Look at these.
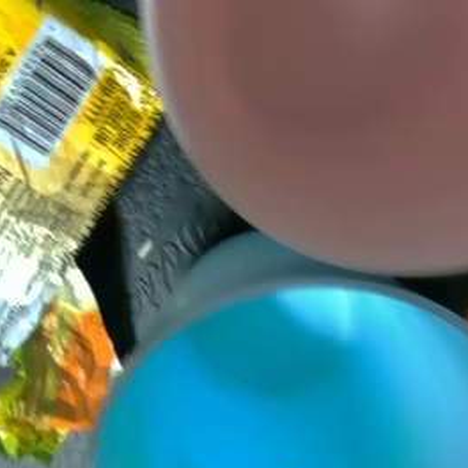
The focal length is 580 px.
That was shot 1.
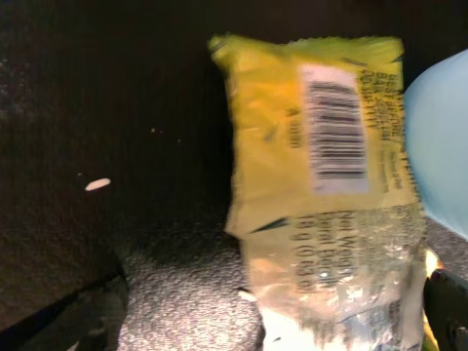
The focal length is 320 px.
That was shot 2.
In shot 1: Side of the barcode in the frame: left.
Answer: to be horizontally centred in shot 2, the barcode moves left.
